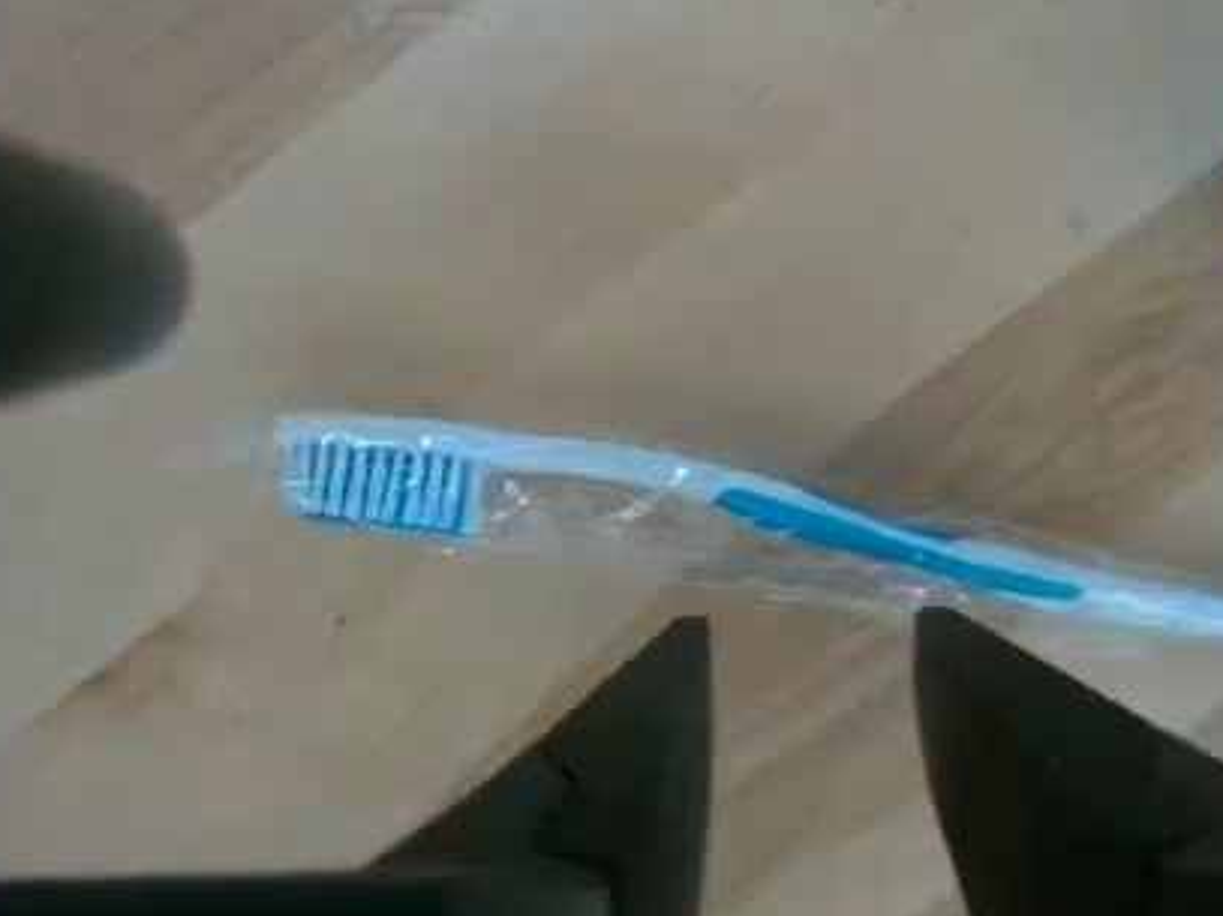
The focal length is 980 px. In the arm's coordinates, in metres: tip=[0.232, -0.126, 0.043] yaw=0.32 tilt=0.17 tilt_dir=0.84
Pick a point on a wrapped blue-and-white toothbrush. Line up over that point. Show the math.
Wrapped blue-and-white toothbrush: pixel (791, 530)
Spot straight below the gripper: (757, 481)
Offset right in the picture ≈ 0.006 m
Offset up in the picture ≈ -0.008 m
Picture right, in the arm's axes = (cos(yaw), sin(yaw)) = (cos(0.32), sin(0.32)) = (0.949, 0.315)
Picture up, in the arm's axes = (-sin(yaw), cos(yaw)) = (-0.315, 0.949)
Move = offset right · picture right + offset up · picture up = 0.006 · (0.949, 0.315) + (-0.008) · (-0.315, 0.949) = (0.008, -0.006) m
Target = tip + move = (0.232, -0.126) + (0.008, -0.006) = (0.240, -0.132) m
Distance to move = √(0.008² + (-0.006)²) = 0.010 m
Lined up already (within 0.02 m)? 0.010 < 0.02, so yes
